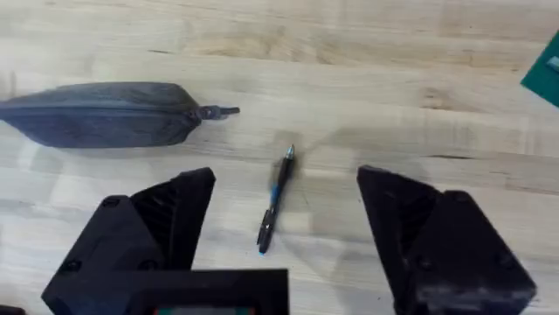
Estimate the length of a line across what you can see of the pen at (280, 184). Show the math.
Physical size ≈ 14.4 cm
Edge pixels: (259, 252), (293, 145)
Apparent size = √((293 − 259)² + (252 − 145)²) = 112 px
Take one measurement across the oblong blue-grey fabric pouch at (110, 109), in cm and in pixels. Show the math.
Physical size ≈ 8.4 cm
Edge pixels: (110, 82), (110, 147)
Apparent size = 147 − 82 = 65 px
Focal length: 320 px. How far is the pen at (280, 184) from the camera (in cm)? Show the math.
Distance from the camera = focal length × physical size ÷ apparent size = 320 × 14.4 ÷ 112 = 41.1 cm
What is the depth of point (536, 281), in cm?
38.8
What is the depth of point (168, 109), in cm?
37.1
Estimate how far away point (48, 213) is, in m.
0.450
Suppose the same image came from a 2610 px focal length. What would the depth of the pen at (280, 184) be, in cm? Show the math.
Distance from the camera = focal length × physical size ÷ apparent size = 2610 × 14.4 ÷ 112 = 335.6 cm
